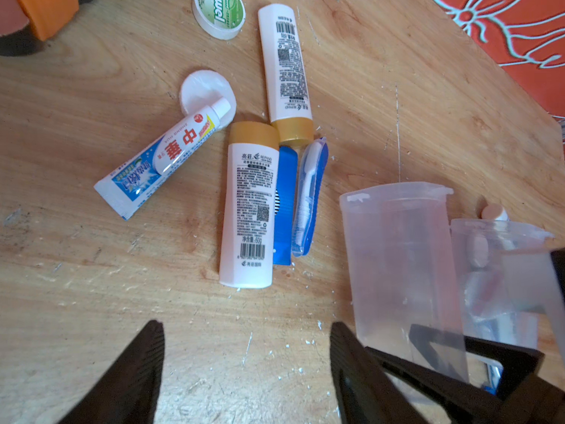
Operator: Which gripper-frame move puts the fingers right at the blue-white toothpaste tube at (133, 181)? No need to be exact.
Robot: 78 mm to the left, 19 mm up and 89 mm forward
